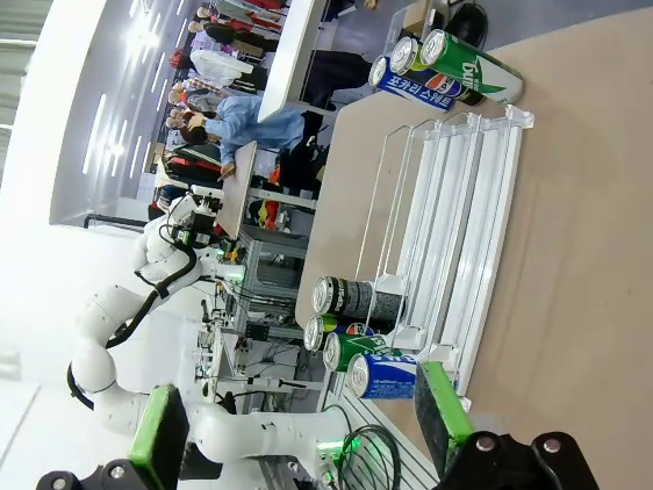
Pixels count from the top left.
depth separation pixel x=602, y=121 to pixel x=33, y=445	2.21 metres
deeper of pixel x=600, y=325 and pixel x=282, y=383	pixel x=282, y=383
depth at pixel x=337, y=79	2.81 metres
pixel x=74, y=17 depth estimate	3.34 metres
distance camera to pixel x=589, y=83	0.38 metres
